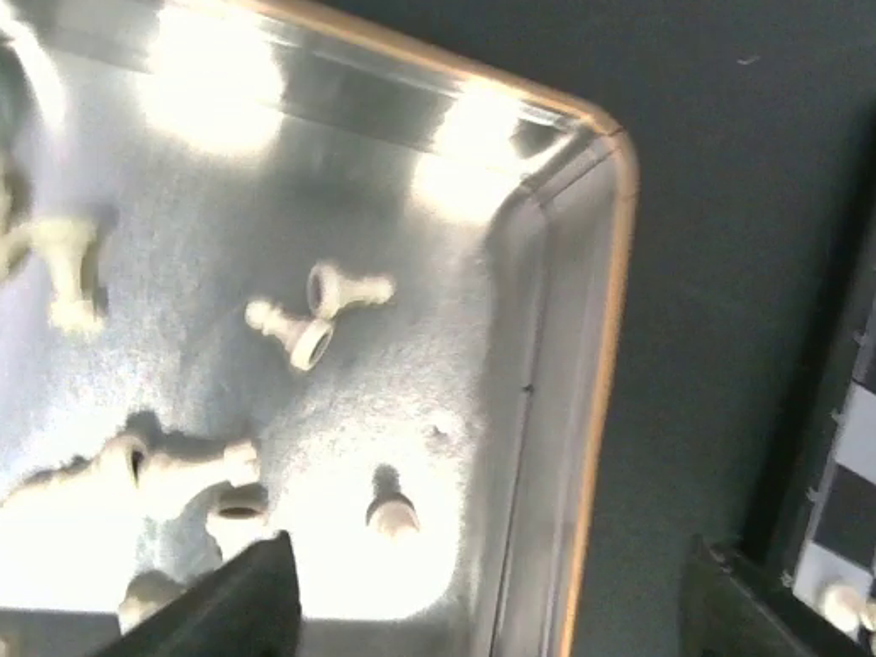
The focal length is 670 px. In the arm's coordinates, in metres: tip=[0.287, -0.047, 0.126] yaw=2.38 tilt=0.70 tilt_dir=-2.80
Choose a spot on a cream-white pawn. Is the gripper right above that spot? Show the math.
Cream-white pawn: at (303, 335)
Going straight down, the gripper lands at: (362, 514)
Error right in the image ≈ -0.021 m
Error up in the image ≈ 0.052 m
Image right, in the arm's axes = (cos(yaw), sin(yaw)) = (cos(2.38), sin(2.38)) = (-0.724, 0.690)
Image up, in the arm's axes = (-sin(yaw), cos(yaw)) = (-0.690, -0.724)
Move = error right · image right + error up · image up = -0.021 · (-0.724, 0.690) + 0.052 · (-0.690, -0.724) = (-0.021, -0.052) m
New position = tip + move = (0.287, -0.047) + (-0.021, -0.052) = (0.266, -0.099) m
Length of the move = √((-0.021)² + (-0.052)²) = 0.056 m
Lined up (within 0.02 m)? 0.056 ≥ 0.02, so no
